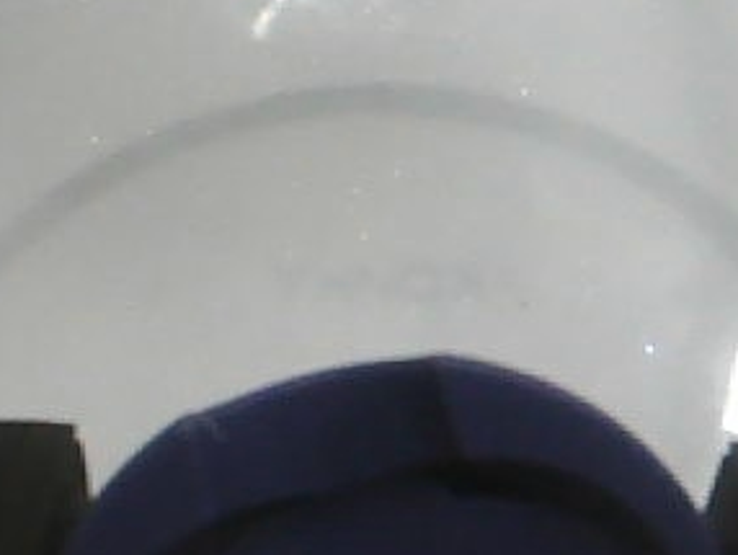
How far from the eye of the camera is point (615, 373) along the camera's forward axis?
0.697ft

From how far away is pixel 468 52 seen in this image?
0.678 ft

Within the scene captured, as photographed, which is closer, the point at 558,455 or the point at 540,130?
the point at 558,455

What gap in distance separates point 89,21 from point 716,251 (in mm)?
110

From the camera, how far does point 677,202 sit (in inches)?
8.21

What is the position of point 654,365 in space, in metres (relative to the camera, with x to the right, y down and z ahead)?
(0.048, 0.015, 0.212)

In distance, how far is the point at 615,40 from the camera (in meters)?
0.21

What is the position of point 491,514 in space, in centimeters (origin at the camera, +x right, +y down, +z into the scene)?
(0.9, 1.6, 8.8)

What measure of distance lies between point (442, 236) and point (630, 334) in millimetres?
36

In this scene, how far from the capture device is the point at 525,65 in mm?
207

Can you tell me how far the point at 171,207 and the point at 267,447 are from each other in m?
0.13

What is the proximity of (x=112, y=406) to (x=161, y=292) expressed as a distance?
0.02 metres

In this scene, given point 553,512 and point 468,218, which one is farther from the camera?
point 468,218

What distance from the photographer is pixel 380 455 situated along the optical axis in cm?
8.7

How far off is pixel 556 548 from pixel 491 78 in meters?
0.13

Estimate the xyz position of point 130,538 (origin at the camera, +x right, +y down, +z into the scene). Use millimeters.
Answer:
(-17, 18, 89)

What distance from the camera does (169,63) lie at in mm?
209

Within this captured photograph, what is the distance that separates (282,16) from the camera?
0.21 m

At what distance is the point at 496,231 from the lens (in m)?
0.21

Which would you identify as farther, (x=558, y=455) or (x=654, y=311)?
(x=654, y=311)
